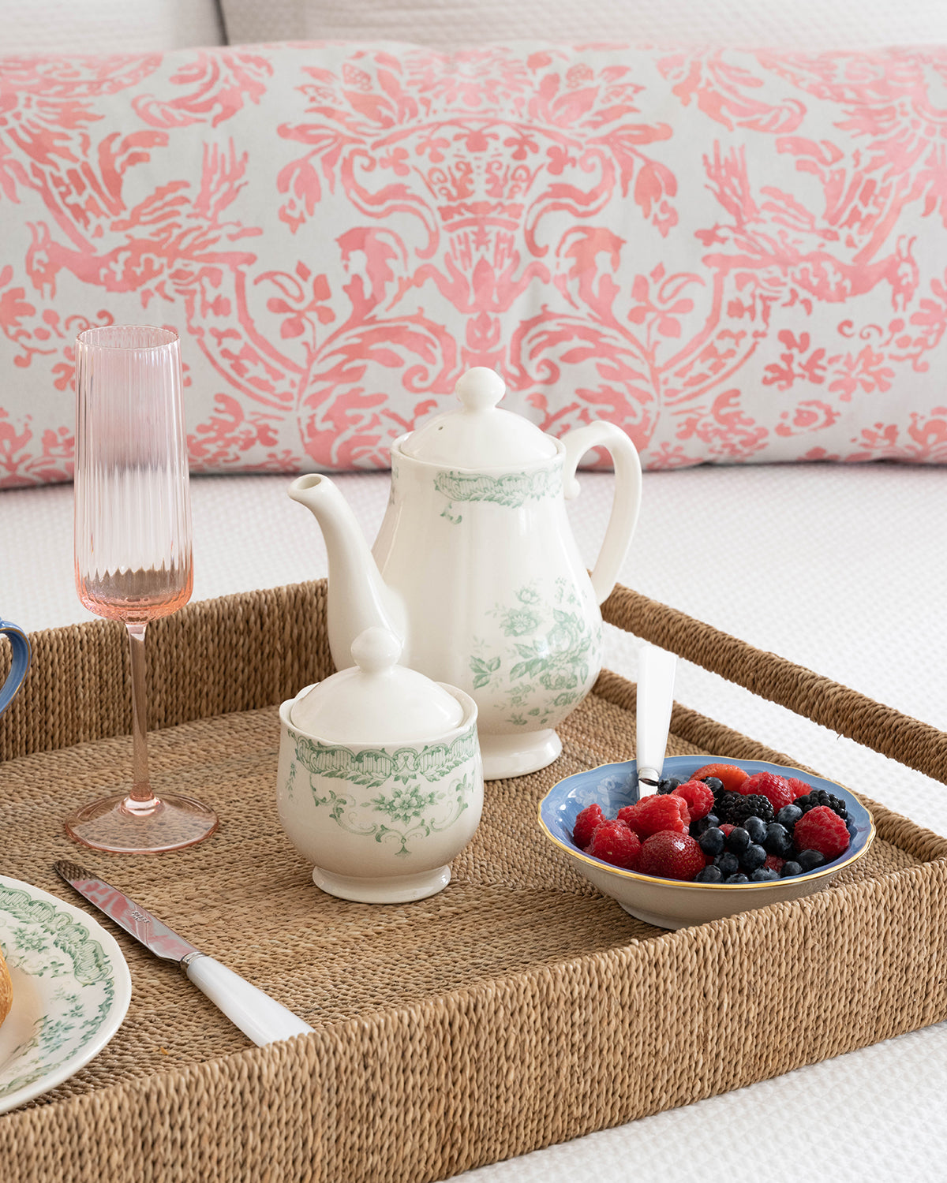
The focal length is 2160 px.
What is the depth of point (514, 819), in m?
1.07
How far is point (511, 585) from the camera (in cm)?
107.1
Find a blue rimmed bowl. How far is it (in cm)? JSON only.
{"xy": [674, 891], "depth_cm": 92.5}
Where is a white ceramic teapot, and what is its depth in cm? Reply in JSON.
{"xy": [484, 565], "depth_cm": 106.8}
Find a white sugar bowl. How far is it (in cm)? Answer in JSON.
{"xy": [379, 776], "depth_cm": 95.3}
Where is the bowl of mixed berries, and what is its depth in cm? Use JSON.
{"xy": [705, 834], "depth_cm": 94.2}
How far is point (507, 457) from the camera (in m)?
1.07
